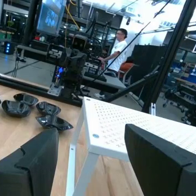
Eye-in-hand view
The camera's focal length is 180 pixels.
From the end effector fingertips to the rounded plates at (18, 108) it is forty-five centimetres.
